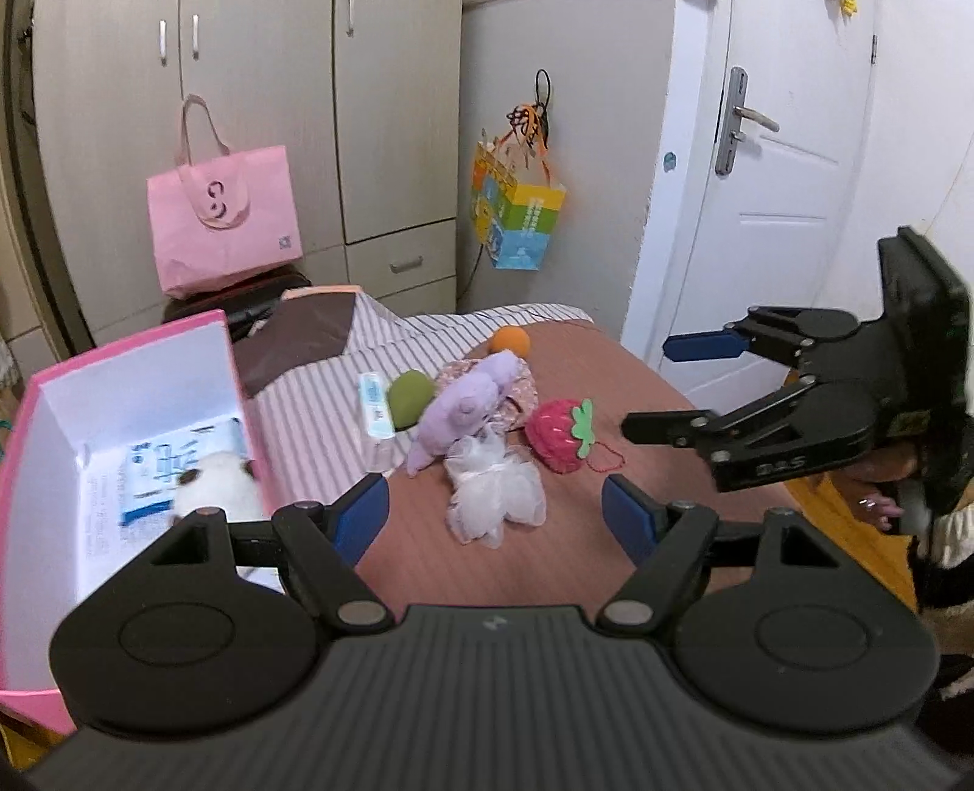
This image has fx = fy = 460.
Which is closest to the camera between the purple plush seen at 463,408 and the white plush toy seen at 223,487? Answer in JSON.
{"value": "white plush toy"}
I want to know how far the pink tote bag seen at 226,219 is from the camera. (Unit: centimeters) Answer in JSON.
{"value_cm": 76.4}
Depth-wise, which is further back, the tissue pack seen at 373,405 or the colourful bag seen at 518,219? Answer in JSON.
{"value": "colourful bag"}
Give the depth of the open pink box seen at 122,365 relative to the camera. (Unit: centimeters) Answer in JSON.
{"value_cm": 29.3}
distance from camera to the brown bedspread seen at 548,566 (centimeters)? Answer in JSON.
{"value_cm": 29.6}
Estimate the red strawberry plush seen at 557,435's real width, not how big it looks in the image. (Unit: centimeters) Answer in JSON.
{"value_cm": 5.6}
